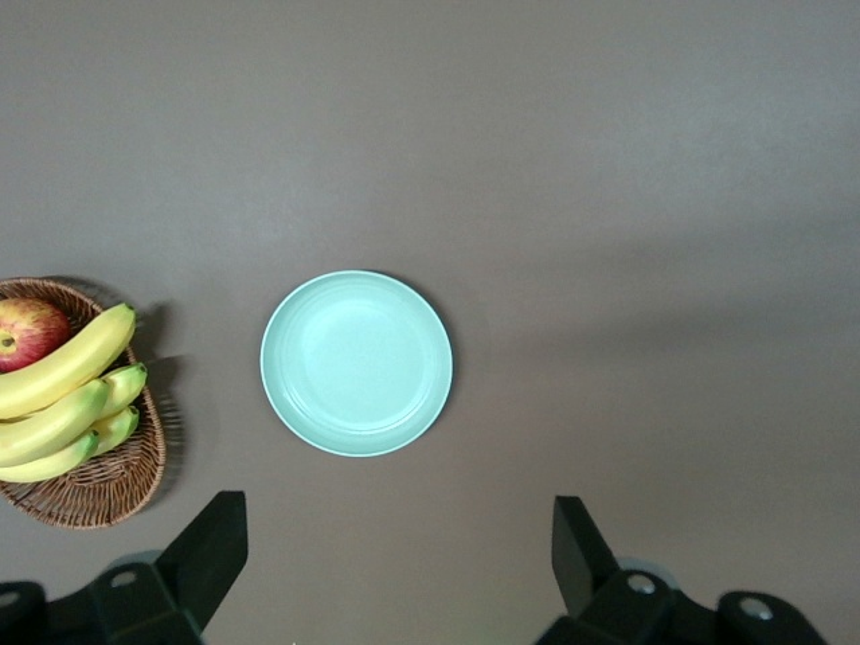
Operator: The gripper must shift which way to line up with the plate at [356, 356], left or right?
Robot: left
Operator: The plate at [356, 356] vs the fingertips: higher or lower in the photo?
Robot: higher
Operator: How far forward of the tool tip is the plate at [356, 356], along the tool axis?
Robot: approximately 0.394 m
